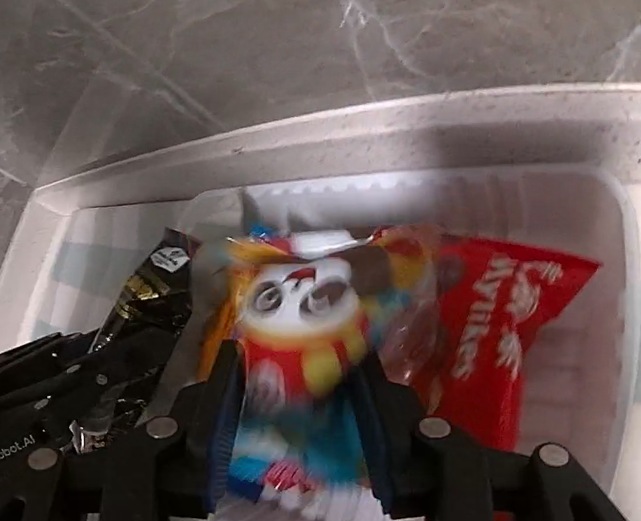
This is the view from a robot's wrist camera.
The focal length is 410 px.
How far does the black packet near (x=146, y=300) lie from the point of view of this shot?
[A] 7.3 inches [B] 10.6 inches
A

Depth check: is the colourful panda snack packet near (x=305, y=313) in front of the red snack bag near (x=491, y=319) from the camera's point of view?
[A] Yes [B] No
A

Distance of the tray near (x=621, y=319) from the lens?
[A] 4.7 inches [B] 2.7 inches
A

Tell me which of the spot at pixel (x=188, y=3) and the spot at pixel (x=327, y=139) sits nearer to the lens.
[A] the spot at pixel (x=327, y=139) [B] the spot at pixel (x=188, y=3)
B

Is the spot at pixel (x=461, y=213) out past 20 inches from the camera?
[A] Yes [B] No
B

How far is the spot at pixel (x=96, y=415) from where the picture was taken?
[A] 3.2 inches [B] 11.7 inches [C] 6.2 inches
C

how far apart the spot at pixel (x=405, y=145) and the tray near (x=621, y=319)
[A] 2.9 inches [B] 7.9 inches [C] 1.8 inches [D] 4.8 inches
D

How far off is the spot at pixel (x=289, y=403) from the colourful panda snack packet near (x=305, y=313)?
0.9 inches

